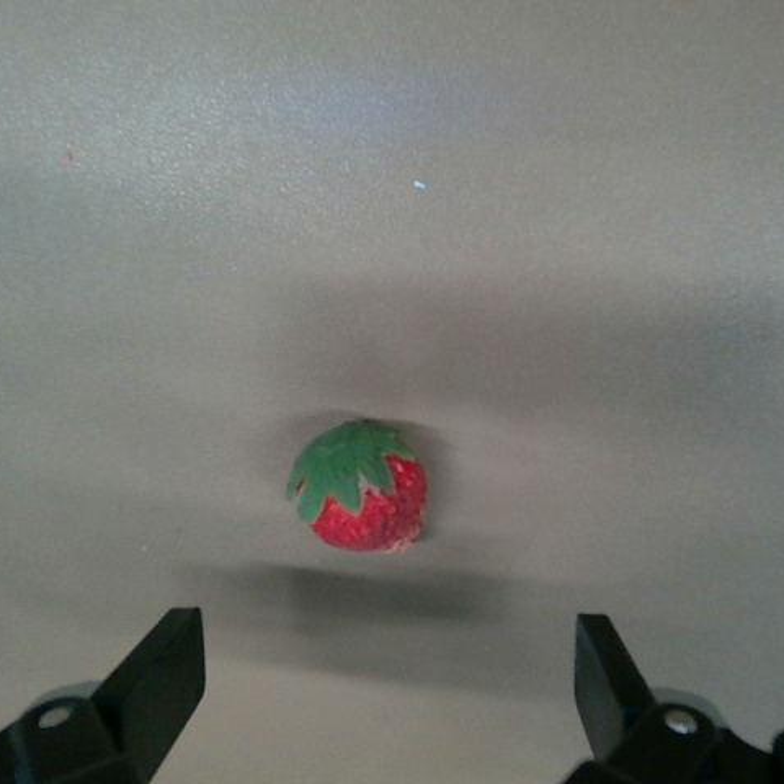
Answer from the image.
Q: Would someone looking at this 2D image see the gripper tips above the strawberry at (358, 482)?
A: No.
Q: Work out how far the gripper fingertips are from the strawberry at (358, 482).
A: ~4.8cm.
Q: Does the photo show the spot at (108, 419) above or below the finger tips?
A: Above.
